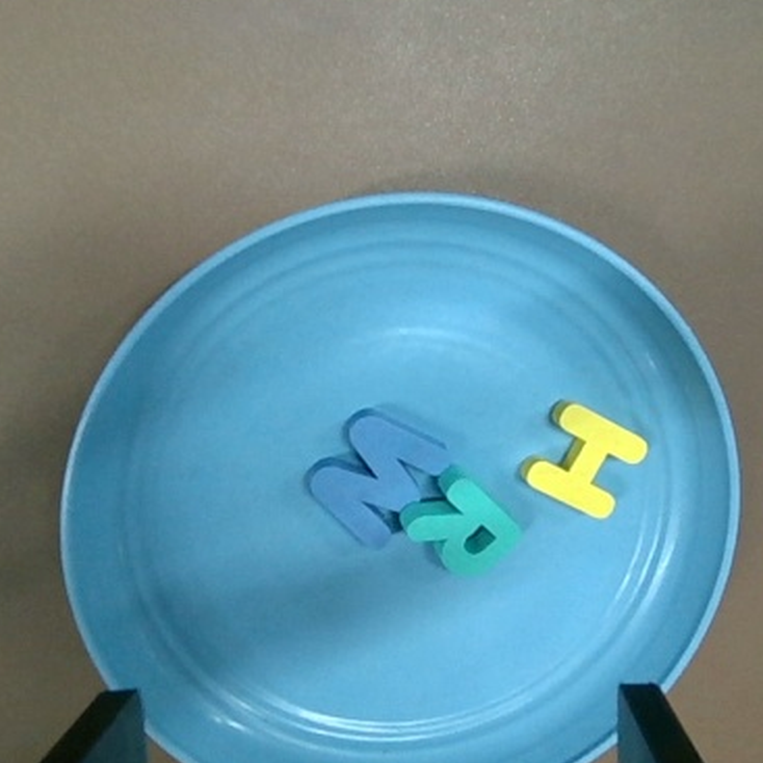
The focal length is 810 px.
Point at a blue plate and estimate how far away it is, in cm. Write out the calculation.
Location: (290, 651)
Edge pixels: (162, 745), (637, 271)
Size in the image = sqrt((637 - 162)^2 + (745 - 271)^2) = 671 px
True size: about 19.6 cm
Depth = focal length * true size / size in the image = 810 * 19.6 / 671 = 23.7 cm
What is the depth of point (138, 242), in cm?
22.7
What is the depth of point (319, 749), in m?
0.26
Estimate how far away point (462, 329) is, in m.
0.24
